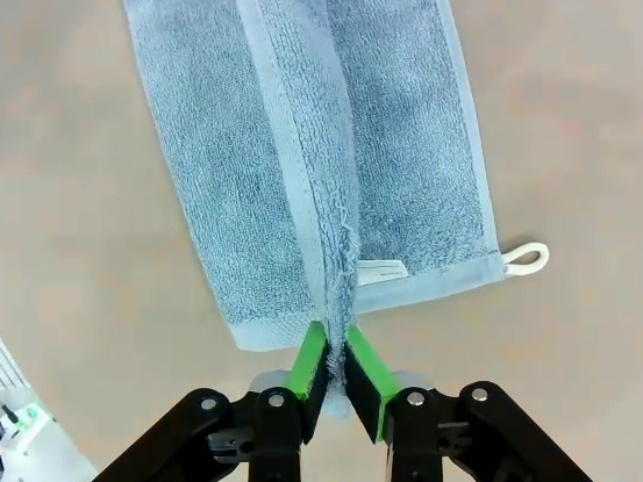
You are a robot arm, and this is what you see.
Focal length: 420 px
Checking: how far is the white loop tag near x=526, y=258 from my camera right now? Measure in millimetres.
roughly 234 millimetres

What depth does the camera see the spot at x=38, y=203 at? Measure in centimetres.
roughly 24 centimetres

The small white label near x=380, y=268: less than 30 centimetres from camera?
yes

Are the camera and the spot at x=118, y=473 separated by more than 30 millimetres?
yes

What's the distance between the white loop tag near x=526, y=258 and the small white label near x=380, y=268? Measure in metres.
roughly 0.09 metres

